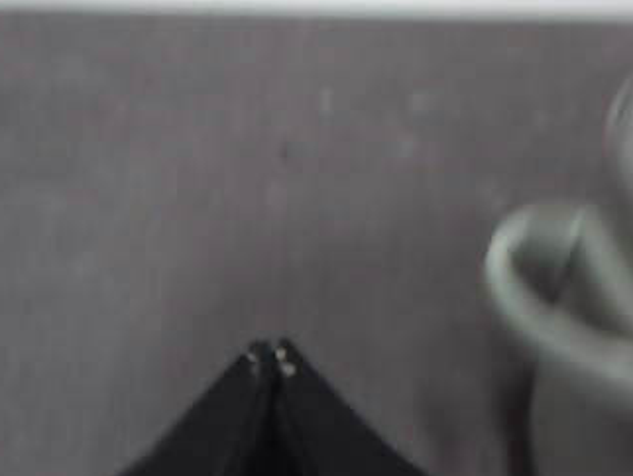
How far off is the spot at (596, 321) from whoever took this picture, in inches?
I'd say 9.5in.
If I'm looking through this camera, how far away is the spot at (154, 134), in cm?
Close to 55.4cm.
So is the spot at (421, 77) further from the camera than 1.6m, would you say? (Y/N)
N.
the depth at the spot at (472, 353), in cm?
It's 39.1cm away.
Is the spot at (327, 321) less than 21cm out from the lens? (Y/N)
N.
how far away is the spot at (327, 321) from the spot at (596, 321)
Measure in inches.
Roughly 7.0in.
